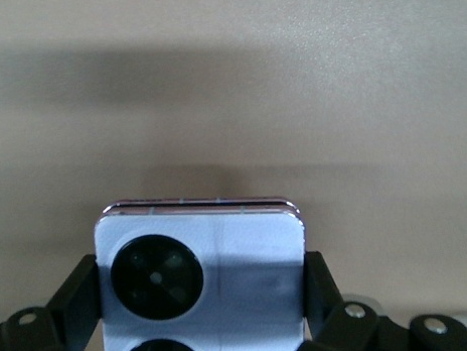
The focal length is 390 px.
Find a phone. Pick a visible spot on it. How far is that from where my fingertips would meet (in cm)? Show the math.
Where the fingertips would meet: at (203, 264), depth ≈ 16.4 cm
Phone: at (200, 276), depth ≈ 13.5 cm
Ahead = object depth - fingertip depth = 13.5 - 16.4 = -2.9 cm
Right of the fingertips ≈ 0.1 cm
Down from the fingertips ≈ -0.6 cm
Straight-line distance = √(ahead² + right² + down²) = √((-2.9)² + 0.1² + (-0.6)²) = 3.0 cm
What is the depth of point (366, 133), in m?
0.20
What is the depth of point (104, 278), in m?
0.14
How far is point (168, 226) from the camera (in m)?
0.14
